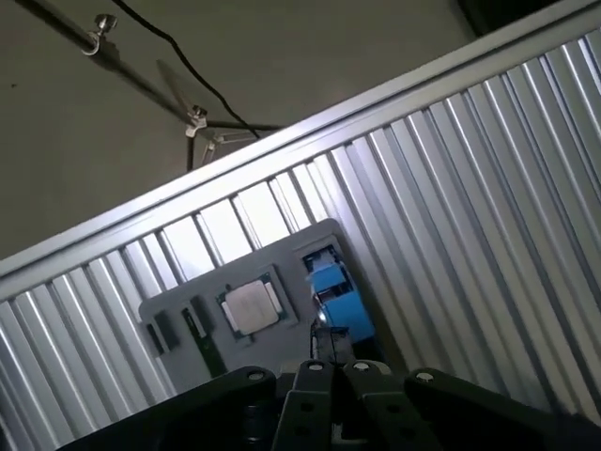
true distance the spot at (195, 230) to the small white square chip at (250, 306) (inches):
3.5
true distance the spot at (54, 409) to the spot at (96, 53) (inches):
15.2
true distance the spot at (32, 24) to the spot at (277, 62) (inches):
30.5
true distance the spot at (232, 55) to the spot at (579, 241) (inches):
41.8
distant one of the spot at (277, 62), the small white square chip at (250, 306):
spot at (277, 62)
depth gap the spot at (232, 55) vs the spot at (579, 241) (inches):
30.6
